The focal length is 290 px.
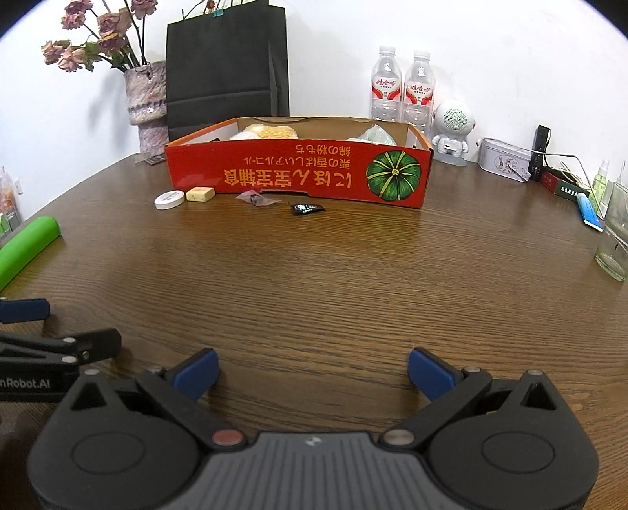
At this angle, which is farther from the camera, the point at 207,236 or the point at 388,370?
the point at 207,236

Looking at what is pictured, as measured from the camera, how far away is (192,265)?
228 mm

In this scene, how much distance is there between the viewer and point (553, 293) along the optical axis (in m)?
0.20

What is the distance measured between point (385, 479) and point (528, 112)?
2.389 ft

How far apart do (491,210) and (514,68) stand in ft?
1.34

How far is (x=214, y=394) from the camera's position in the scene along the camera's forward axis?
13.8 cm

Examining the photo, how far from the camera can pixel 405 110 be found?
0.48m

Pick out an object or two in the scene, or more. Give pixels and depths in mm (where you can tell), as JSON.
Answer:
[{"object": "cream block", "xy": [200, 193], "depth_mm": 325}, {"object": "glass", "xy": [614, 243]}, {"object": "small black packet", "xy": [307, 208], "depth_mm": 292}, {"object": "red cardboard box", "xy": [298, 173], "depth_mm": 310}, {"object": "black paper bag", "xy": [226, 67], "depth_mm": 429}, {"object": "white round tin", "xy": [169, 199], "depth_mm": 320}]

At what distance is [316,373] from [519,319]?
6.03 inches

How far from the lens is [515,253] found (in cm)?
24.7

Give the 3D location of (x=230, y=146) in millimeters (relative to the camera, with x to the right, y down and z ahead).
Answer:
(-99, -155, 300)

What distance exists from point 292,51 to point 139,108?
36.6 centimetres

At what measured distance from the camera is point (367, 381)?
0.15 meters

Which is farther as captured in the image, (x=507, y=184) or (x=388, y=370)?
(x=507, y=184)

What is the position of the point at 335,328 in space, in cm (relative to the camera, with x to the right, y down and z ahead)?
(1.2, 2.9, 17.5)

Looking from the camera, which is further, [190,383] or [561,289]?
[561,289]

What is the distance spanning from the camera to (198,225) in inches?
11.10

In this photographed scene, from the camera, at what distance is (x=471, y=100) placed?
46.5cm
